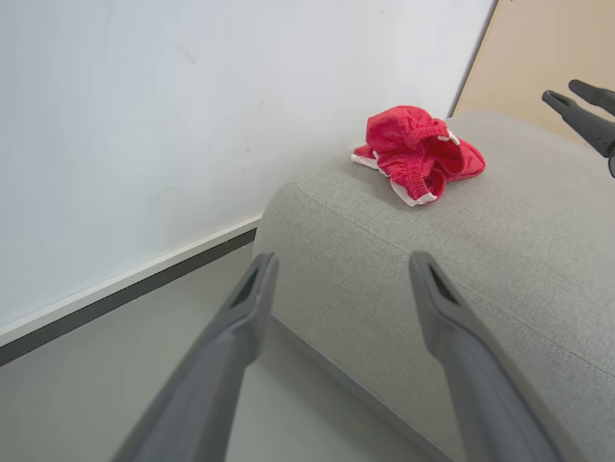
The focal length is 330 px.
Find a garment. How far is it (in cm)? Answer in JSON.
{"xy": [412, 148], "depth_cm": 42.2}
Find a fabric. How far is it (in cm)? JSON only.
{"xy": [527, 232], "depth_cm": 43.1}
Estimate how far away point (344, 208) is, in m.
0.44
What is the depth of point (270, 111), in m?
0.68
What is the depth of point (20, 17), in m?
0.33
